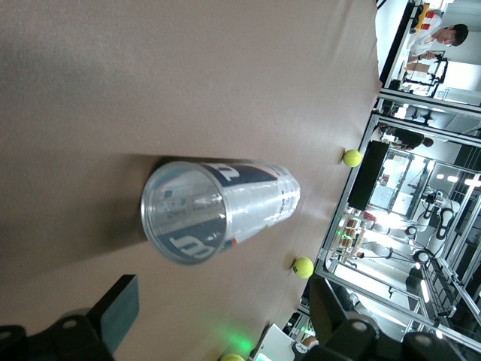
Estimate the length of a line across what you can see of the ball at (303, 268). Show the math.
True span ≈ 6.4 cm
Edges: (303, 257), (303, 277)
Apparent span = 277 − 257 = 20 px
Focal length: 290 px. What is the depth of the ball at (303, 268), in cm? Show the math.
Depth = focal length × true span ÷ apparent span = 290 × 6.4 ÷ 20 = 92.8 cm
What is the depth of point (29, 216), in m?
0.15
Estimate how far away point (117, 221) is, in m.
0.21
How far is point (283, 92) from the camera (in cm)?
39.4
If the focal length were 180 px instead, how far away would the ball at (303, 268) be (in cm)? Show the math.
Depth = focal length × true span ÷ apparent span = 180 × 6.4 ÷ 20 = 57.6 cm
